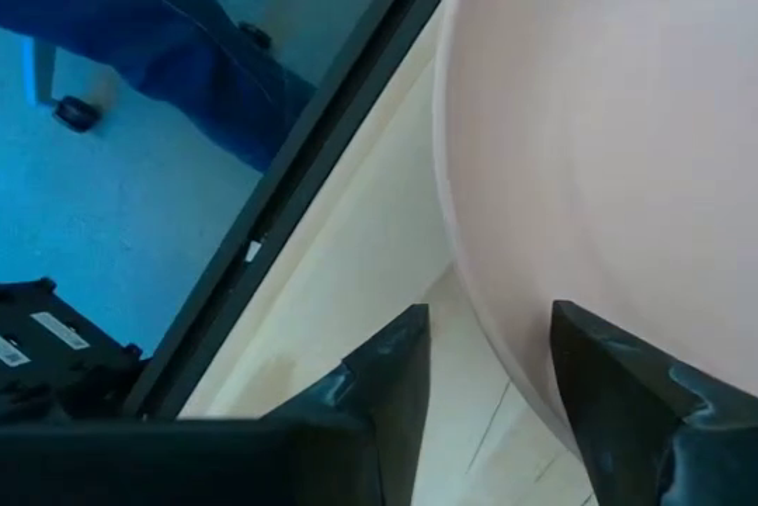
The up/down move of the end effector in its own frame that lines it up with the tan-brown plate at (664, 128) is 4.4 centimetres up.
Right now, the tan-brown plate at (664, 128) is 7.3 centimetres from the gripper tips.
